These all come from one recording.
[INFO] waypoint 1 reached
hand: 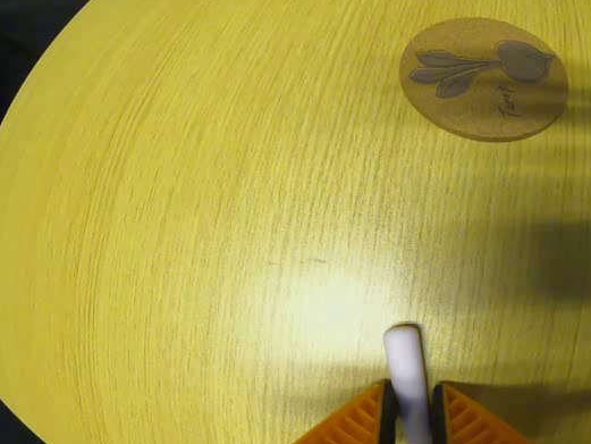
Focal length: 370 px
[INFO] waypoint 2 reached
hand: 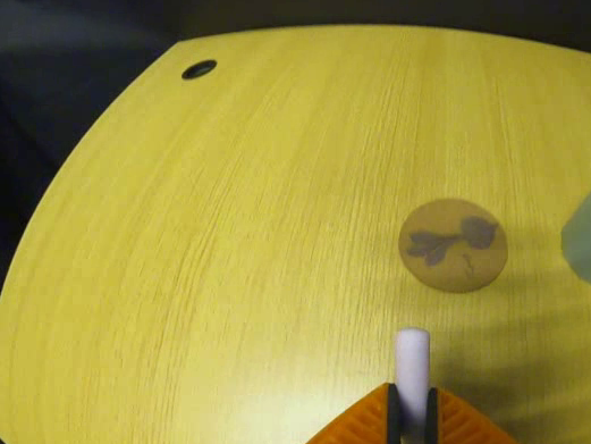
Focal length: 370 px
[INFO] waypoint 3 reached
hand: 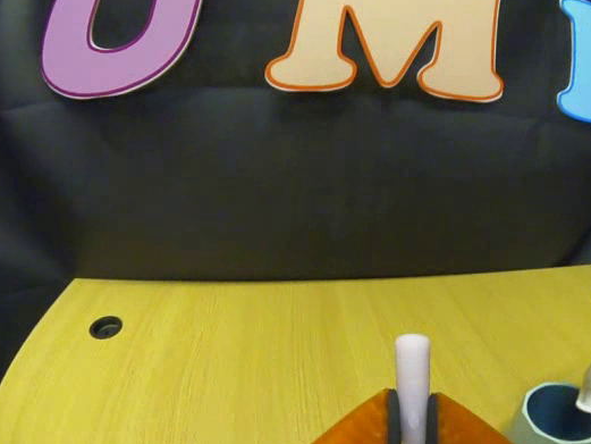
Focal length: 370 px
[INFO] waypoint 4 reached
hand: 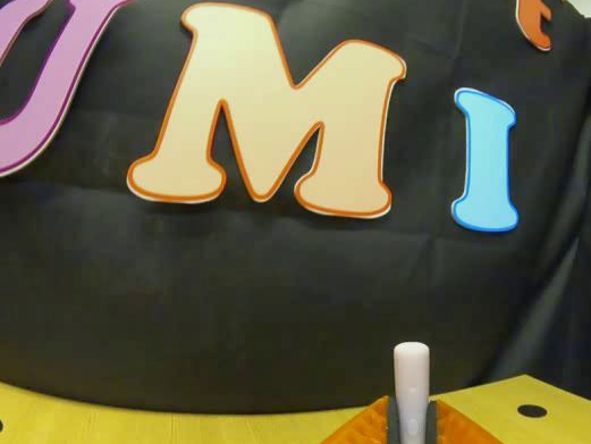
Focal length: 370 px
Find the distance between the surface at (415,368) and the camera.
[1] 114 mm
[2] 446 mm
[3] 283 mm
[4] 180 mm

[1]

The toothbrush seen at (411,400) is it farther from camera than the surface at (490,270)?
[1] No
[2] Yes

[1]

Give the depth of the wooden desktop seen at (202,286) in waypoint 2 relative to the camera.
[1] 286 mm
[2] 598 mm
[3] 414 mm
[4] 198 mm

[1]

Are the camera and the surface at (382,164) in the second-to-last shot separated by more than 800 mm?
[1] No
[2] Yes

[1]

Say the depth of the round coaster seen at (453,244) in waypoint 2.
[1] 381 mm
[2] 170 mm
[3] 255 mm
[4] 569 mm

[3]

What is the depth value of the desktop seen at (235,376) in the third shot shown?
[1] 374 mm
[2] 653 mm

[1]

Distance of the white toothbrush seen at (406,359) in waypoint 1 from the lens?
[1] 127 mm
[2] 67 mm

[1]

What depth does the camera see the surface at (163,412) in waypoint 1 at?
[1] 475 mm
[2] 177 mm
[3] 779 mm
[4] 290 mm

[2]

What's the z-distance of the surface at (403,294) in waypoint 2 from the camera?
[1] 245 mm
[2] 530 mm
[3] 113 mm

[1]

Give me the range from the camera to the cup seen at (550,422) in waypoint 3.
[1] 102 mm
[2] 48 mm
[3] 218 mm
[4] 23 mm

[3]

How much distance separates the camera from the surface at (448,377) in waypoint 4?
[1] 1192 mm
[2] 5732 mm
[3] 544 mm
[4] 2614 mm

[3]

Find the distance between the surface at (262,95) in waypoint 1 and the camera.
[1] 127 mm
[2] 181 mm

[2]

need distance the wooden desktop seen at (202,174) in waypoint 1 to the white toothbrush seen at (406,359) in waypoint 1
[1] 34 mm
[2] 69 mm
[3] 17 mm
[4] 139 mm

[4]

